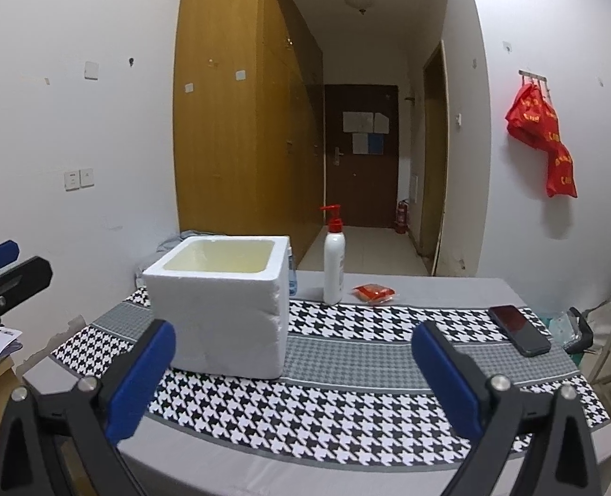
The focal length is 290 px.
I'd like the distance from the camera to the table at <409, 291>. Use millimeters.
623mm
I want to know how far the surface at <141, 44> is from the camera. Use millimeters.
1109mm
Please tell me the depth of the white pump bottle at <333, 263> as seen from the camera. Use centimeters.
55.1cm
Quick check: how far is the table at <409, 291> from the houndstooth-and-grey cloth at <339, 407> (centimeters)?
37.0cm
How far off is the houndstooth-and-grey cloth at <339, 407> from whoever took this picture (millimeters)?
325mm
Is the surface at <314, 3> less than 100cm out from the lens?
No
